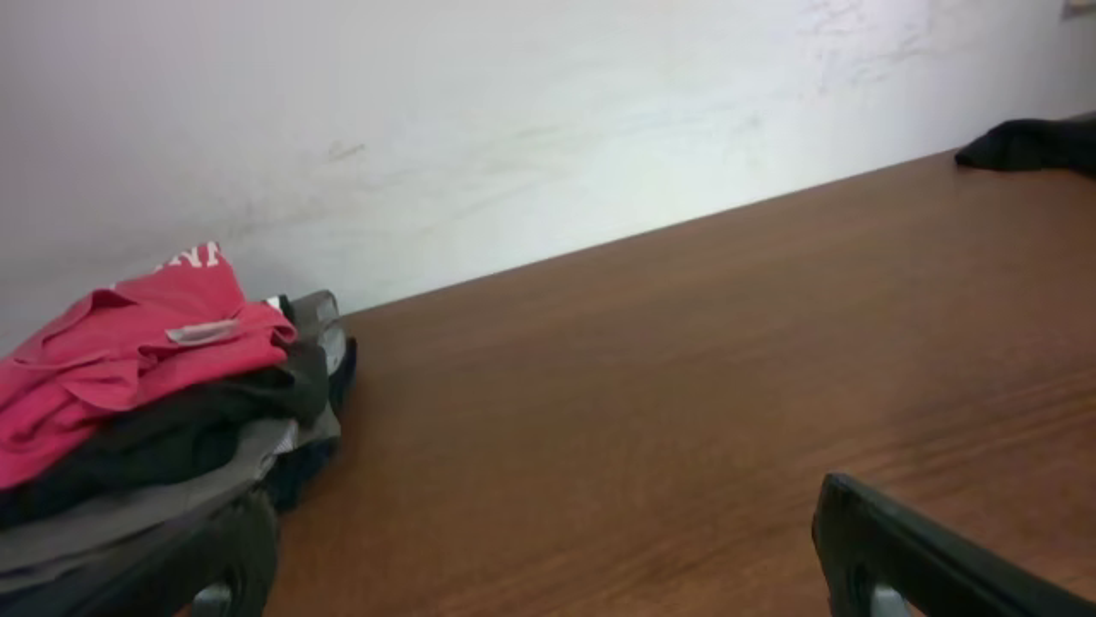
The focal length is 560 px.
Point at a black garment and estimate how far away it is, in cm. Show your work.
Pixel: (165, 443)
Endpoints: (147, 404), (178, 480)
Span in pixels = sqrt((178 - 147)**2 + (480 - 404)**2) = 82 px
Actual span ~ 4.8 cm
Distance = focal length * actual span / span in pixels = 560 * 4.8 / 82 = 32.8 cm
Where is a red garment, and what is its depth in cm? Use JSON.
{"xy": [105, 360], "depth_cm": 32.1}
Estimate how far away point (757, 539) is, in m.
0.286
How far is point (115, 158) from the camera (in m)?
0.501
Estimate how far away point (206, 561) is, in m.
0.077
